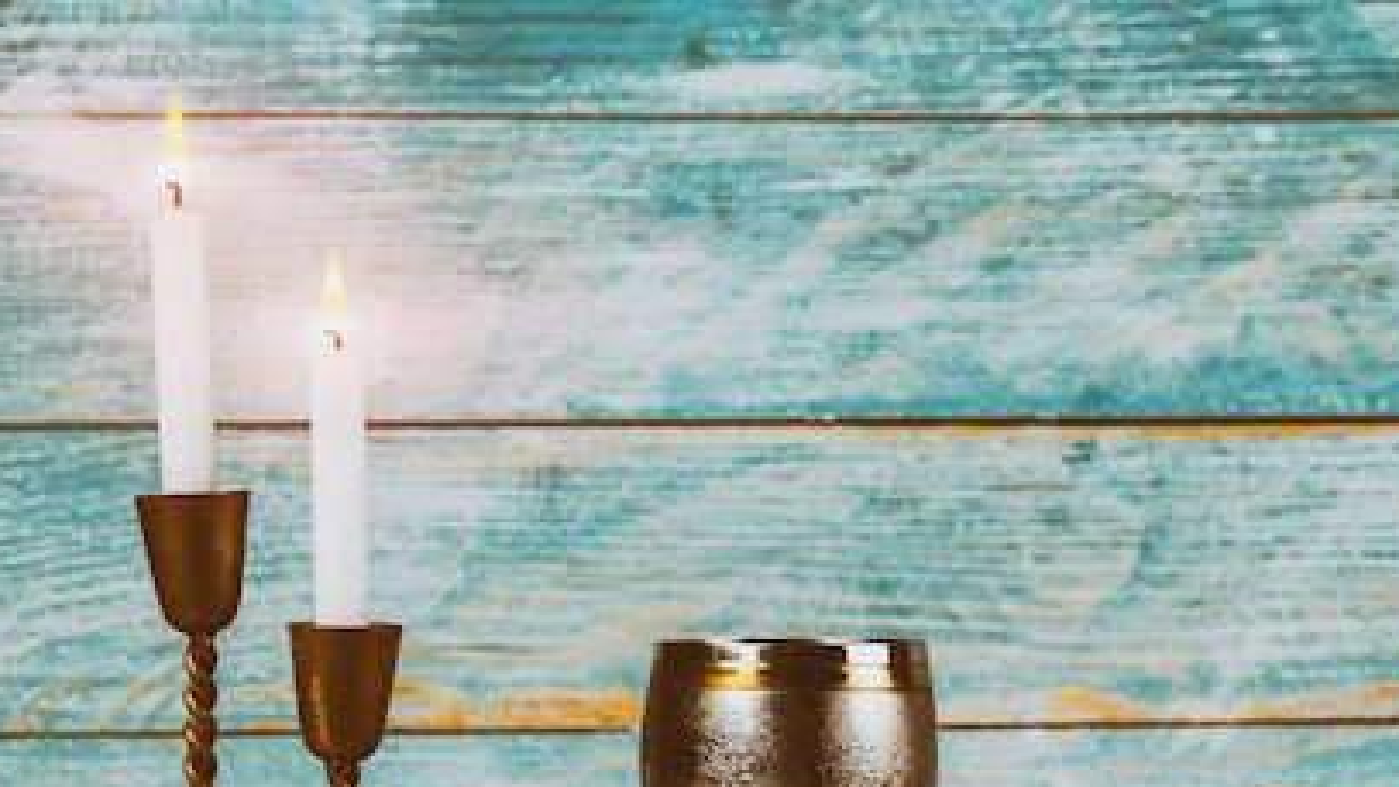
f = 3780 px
**Give me the direct distance from the spot at (754, 689) to the lit candle at (180, 324).
A: 11.8 cm B: 31.8 cm C: 19.4 cm**
C

**Give me the direct distance from the spot at (338, 585) to the spot at (207, 524).
A: 1.4 cm B: 3.9 cm C: 2.3 cm D: 0.8 cm**
B

**distance camera the lit candle at (180, 324)
A: 101.8 cm B: 169.7 cm**
A

**Give me the range from the camera to the spot at (781, 733).
A: 109.0 cm B: 197.7 cm**
A

**What depth would a depth sensor at the camera report for the spot at (338, 585)?
A: 103.1 cm B: 51.0 cm C: 146.6 cm D: 72.5 cm**
A

**distance from camera to the spot at (207, 524)?
A: 101.9 cm B: 71.6 cm C: 50.3 cm**
A

